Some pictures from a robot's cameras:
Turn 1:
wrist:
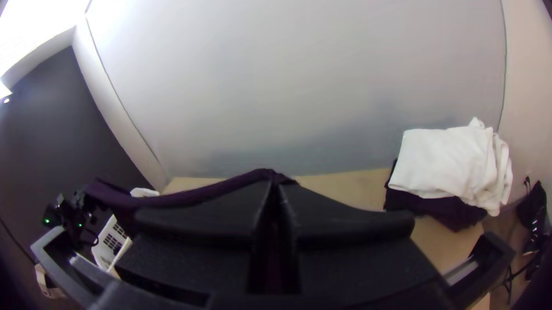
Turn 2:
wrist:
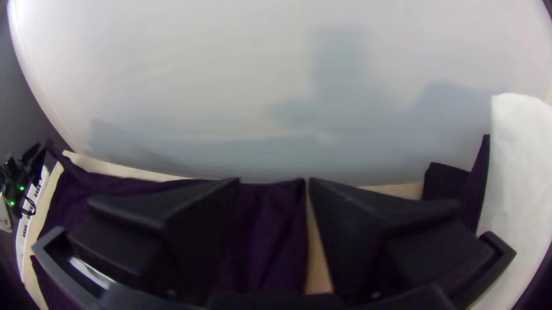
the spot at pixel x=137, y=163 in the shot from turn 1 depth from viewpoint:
142.7 cm.
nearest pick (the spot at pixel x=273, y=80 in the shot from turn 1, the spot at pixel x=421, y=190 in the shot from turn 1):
The spot at pixel x=421, y=190 in the shot from turn 1.
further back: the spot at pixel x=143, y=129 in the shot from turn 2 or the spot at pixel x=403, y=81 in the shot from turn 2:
The spot at pixel x=143, y=129 in the shot from turn 2.
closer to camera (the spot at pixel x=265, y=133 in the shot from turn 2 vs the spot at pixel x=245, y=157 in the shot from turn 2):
The spot at pixel x=265, y=133 in the shot from turn 2.
